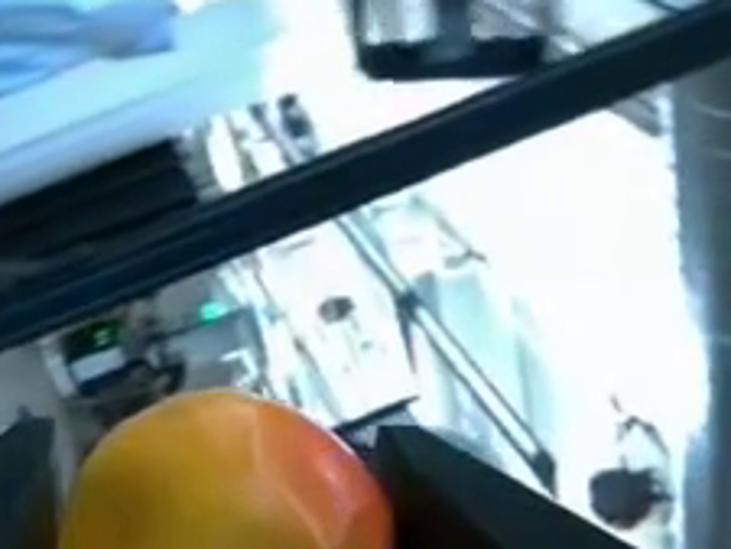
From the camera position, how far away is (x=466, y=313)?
174.51 inches

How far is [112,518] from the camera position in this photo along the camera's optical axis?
9.1 cm

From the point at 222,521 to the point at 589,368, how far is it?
155.00 inches

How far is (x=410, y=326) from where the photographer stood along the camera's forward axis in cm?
485.2

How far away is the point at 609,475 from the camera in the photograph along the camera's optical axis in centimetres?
384.6

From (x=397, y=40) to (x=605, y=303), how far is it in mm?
3591

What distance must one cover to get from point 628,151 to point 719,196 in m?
0.743

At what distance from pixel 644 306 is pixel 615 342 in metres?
0.168

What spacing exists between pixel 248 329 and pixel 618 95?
427.0 cm

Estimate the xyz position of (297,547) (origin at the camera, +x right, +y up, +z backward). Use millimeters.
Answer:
(-6, -23, -90)

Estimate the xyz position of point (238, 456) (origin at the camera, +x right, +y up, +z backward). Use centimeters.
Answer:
(-1.1, -1.6, -9.3)

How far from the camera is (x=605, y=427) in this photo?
12.870 feet

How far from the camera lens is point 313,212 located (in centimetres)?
73.1

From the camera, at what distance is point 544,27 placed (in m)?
0.303

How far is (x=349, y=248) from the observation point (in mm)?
4973

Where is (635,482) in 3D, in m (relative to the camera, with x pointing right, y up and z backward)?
(0.874, -0.702, -3.827)

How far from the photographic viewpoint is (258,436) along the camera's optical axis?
0.312ft
